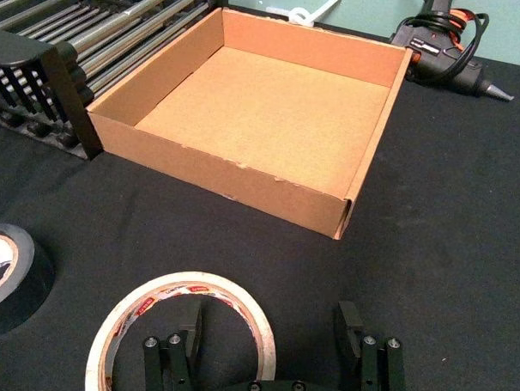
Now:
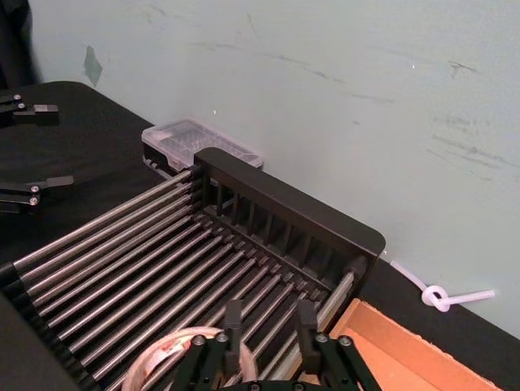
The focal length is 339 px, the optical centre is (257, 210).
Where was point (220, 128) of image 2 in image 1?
out of view
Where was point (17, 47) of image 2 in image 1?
out of view
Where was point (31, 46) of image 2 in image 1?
out of view
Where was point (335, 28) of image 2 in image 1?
out of view
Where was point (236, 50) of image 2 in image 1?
out of view
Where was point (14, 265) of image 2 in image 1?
out of view
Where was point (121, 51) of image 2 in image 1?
out of view
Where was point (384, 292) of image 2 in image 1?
hidden
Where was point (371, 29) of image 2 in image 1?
out of view
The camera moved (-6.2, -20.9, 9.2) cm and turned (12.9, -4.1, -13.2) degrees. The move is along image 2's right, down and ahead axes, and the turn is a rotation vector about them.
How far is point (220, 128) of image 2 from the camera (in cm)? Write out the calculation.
Same point in image 1: out of view, so can't triangulate
Depth ≈ 49.6 cm
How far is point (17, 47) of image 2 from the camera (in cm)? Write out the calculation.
Same point in image 1: out of view, so can't triangulate
Depth ≈ 81.4 cm
